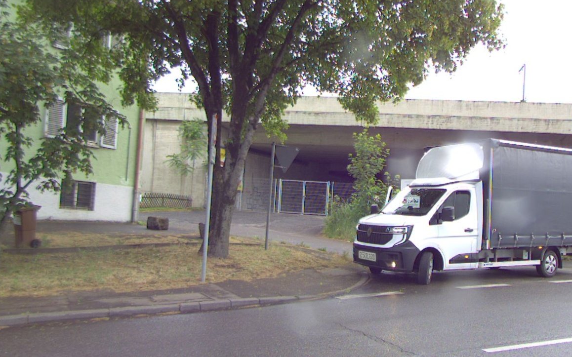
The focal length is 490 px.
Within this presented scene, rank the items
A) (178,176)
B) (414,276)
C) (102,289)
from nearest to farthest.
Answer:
(102,289)
(414,276)
(178,176)

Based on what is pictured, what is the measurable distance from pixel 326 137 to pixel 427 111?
7.17 metres

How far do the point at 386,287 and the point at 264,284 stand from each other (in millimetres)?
2382

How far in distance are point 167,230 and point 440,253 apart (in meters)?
8.35

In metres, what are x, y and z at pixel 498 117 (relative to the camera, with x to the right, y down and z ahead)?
(12.78, -3.51, 28.78)

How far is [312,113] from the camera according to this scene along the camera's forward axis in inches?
1222

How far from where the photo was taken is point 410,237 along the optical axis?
10263mm

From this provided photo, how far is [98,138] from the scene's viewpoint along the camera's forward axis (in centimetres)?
1767

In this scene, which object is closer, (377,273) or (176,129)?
(377,273)

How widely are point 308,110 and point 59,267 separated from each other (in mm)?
23082

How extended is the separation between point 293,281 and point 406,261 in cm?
249

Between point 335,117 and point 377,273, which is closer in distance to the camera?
point 377,273

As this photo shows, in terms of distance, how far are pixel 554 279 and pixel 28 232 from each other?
1209cm

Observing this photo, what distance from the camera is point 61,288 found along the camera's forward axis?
326 inches

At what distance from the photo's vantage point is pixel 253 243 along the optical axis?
43.7ft

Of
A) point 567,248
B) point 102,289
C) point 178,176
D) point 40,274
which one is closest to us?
point 102,289

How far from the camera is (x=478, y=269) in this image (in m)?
12.6

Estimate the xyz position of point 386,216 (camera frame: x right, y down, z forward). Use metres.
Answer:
(2.23, 0.81, 10.69)

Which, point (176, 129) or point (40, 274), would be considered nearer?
point (40, 274)

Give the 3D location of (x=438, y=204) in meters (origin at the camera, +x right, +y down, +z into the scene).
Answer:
(3.38, 0.55, 10.55)

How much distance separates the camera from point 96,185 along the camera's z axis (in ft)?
57.9

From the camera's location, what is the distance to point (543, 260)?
12.2 m

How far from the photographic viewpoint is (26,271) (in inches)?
361
